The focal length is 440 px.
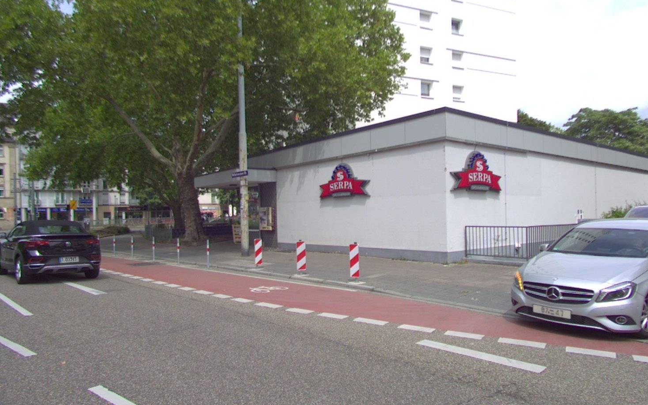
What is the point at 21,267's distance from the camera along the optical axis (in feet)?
35.4

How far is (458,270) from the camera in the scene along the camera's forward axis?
440 inches

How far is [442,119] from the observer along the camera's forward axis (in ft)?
41.9

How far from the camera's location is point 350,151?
51.7ft

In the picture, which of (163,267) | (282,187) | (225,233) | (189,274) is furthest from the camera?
(225,233)

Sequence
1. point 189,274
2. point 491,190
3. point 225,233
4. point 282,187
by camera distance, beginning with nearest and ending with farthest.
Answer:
point 189,274, point 491,190, point 282,187, point 225,233

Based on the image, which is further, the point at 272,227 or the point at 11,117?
the point at 11,117

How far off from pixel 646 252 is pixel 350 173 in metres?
10.6

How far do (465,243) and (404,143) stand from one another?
11.7ft

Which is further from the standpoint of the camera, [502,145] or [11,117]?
[11,117]

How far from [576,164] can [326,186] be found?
35.1 ft

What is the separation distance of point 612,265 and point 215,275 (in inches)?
341

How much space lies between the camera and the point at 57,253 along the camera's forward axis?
31.2 feet

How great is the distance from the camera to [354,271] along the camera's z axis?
10.3 metres

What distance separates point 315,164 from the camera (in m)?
17.6

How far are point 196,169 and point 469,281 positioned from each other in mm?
18167

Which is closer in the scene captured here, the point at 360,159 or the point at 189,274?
the point at 189,274

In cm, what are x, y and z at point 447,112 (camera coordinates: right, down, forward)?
(357, -253, 1277)

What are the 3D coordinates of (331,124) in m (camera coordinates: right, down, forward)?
(0.41, -4.06, 23.61)

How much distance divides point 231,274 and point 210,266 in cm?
245

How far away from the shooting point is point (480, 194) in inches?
545

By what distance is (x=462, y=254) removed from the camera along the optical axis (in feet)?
42.9

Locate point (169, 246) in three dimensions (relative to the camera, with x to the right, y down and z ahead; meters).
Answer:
(-7.69, 2.16, 21.96)
